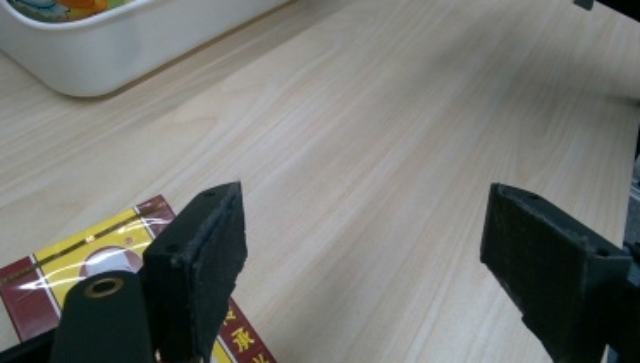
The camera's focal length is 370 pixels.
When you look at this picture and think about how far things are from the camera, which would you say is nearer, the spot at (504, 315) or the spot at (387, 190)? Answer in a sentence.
I'd say the spot at (504, 315).
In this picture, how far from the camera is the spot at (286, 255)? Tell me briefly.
6.9 inches.
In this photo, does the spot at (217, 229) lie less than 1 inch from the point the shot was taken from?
no
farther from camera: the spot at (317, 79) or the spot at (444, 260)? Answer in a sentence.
That's the spot at (317, 79).
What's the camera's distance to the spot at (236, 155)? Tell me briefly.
Around 8.0 inches.
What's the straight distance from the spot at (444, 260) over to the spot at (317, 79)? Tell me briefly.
Just about 5.6 inches.
